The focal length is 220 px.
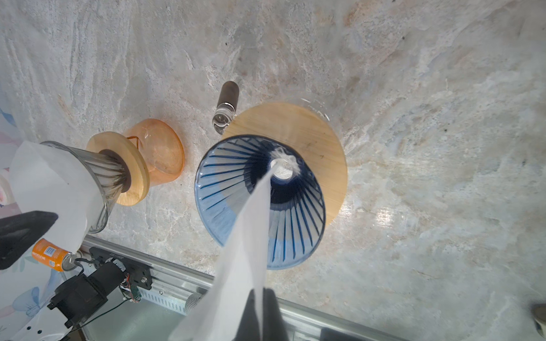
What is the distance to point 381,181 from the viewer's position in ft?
0.954

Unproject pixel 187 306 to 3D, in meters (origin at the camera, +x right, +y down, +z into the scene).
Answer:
(-0.198, 0.293, 0.492)

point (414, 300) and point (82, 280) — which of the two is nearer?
point (414, 300)

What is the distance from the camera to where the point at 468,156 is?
0.254 m

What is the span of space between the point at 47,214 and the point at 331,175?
7.76 inches

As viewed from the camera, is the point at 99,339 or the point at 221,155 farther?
the point at 99,339

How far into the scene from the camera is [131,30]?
32.4 cm

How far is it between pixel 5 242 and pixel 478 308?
497 millimetres

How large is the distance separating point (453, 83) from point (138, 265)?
0.647 meters

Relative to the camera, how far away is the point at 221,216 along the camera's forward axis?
178 millimetres

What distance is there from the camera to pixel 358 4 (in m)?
0.239

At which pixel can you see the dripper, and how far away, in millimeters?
[290, 224], 178 millimeters

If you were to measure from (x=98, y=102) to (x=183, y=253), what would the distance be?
0.316m

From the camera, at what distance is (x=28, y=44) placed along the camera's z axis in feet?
1.303

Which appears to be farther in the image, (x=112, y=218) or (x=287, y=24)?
(x=112, y=218)

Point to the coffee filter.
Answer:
[249,238]

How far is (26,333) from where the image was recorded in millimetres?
361

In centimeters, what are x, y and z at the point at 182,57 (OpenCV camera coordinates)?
(-13.1, -15.2, 31.5)

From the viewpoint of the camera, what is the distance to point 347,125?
28.1 cm

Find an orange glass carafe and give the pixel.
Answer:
(164, 156)
